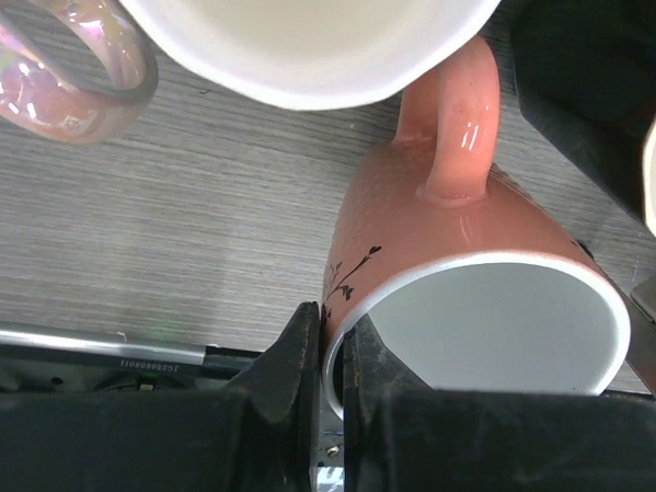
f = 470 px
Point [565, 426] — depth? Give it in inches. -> About 1.3 in from the camera.
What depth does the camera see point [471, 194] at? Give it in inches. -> 4.7 in, roughly.
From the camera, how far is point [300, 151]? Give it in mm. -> Close to 224 mm.
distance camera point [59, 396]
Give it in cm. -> Close to 3.5 cm.
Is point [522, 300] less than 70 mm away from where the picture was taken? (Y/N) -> N
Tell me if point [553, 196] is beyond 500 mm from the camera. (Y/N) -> N
